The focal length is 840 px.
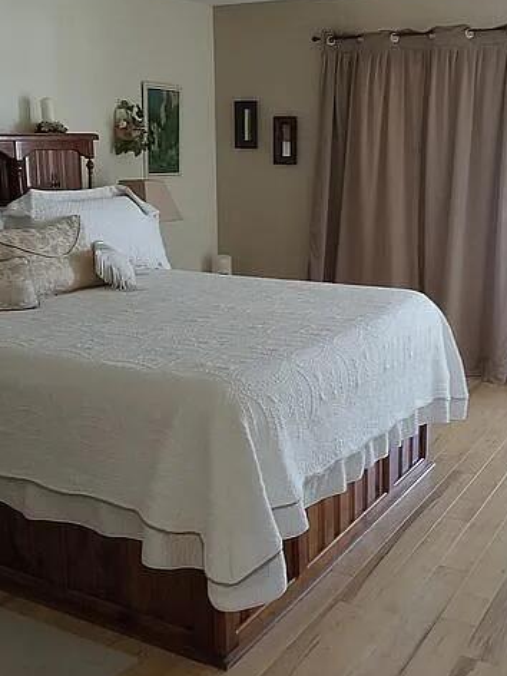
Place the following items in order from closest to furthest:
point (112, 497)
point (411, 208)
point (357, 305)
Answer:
point (112, 497) < point (357, 305) < point (411, 208)

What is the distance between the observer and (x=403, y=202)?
17.6ft

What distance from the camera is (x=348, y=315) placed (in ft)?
10.4

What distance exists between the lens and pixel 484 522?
10.9 ft

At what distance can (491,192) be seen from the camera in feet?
16.8

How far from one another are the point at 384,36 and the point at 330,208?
3.71 ft

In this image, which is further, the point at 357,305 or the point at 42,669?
the point at 357,305

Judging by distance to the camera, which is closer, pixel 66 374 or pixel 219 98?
pixel 66 374

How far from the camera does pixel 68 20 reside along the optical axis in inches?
191

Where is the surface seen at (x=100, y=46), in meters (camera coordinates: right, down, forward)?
(-0.91, -1.74, 5.08)

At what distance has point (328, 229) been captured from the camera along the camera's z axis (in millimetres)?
5693

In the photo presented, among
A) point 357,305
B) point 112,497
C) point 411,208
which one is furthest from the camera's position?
point 411,208

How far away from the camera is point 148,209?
450 centimetres

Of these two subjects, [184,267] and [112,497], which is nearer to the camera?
[112,497]

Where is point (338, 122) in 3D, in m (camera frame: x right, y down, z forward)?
(0.56, -1.42, 5.56)

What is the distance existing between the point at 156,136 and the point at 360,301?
2674 millimetres

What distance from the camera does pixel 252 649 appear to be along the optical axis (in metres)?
2.51

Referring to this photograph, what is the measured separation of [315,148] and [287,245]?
710 millimetres

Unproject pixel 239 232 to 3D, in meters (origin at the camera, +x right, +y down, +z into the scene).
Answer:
(-0.10, -0.77, 6.19)

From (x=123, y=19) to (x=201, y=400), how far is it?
365 centimetres

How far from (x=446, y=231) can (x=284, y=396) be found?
10.2 feet

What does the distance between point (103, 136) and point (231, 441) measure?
340 centimetres

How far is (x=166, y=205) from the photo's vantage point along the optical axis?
4.97 m
